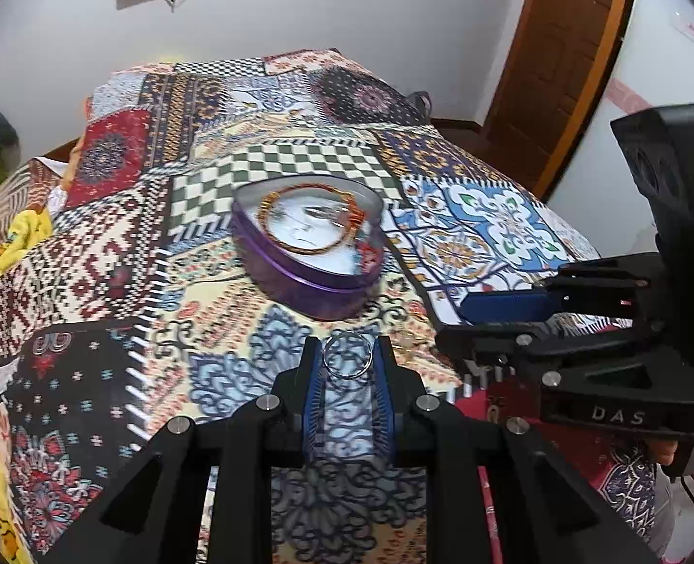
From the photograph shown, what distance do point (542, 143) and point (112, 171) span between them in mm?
2038

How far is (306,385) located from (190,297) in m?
0.115

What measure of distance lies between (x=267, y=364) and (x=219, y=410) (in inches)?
1.40

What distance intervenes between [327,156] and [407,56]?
5.304 feet

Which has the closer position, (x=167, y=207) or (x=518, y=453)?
(x=518, y=453)

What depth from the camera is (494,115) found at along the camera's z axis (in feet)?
5.580

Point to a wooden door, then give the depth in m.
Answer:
(556, 71), 1.090 m

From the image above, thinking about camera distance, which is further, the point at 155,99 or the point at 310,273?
the point at 155,99

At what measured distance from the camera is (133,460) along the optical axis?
0.050 metres

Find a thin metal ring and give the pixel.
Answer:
[347, 356]

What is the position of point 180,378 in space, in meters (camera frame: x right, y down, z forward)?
(-0.085, 0.050, 0.129)

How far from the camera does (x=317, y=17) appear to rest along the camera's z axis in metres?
0.987

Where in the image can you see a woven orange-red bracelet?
(310, 221)

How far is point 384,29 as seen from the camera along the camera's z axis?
1.141 m

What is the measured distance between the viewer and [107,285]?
168mm

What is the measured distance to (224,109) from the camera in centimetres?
43.5

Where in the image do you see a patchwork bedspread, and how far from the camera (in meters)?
(489, 230), 0.242 meters

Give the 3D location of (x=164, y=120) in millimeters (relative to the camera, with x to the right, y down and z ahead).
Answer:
(-344, -297, 415)

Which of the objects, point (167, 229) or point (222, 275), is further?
point (167, 229)

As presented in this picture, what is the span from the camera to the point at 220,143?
0.386 metres

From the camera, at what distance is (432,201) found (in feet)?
0.870

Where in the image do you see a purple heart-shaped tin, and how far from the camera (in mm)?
(308, 274), 141 mm
